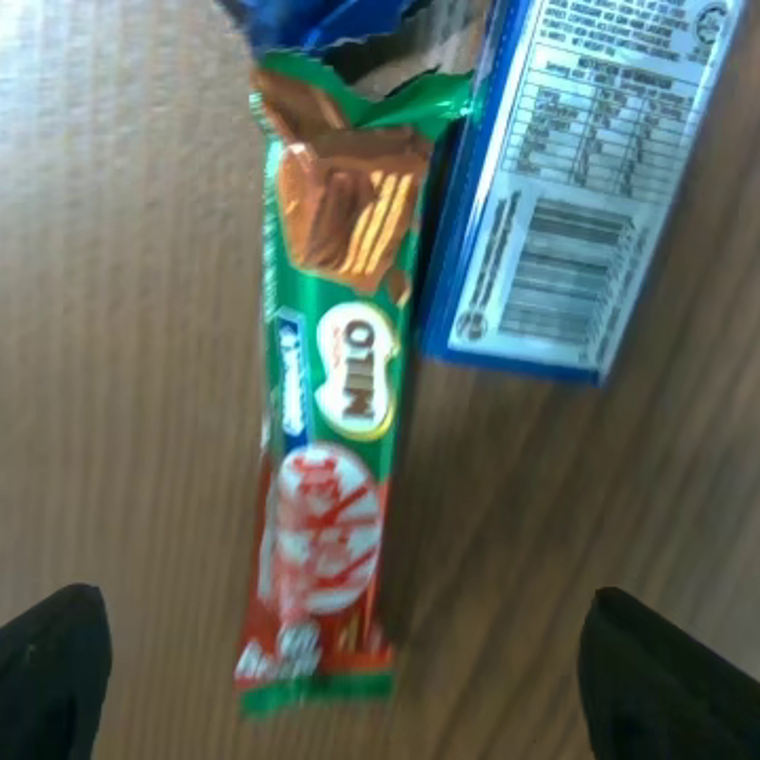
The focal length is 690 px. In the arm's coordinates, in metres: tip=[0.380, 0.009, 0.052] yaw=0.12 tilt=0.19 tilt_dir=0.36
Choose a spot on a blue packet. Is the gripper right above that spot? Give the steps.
Blue packet: pixel (598, 66)
Going straight down, the gripper lands at: (293, 471)
Offset right in the image: about 0.050 m
Offset up in the image: about 0.072 m
Image right, in the arm's axes = (cos(yaw), sin(yaw)) = (cos(0.12), sin(0.12)) = (0.993, 0.120)
Image up, in the arm's axes = (-sin(yaw), cos(yaw)) = (-0.120, 0.993)
Move = offset right * image right + offset up * image up = 0.050 * (0.993, 0.120) + 0.072 * (-0.120, 0.993) = (0.041, 0.077) m
Goal = tip + move = (0.380, 0.009) + (0.041, 0.077) = (0.421, 0.086) m
Length of the move = sqrt(0.041^2 + 0.077^2) = 0.087 m
Lined up (within 0.02 m)? 0.087 >= 0.02, so no
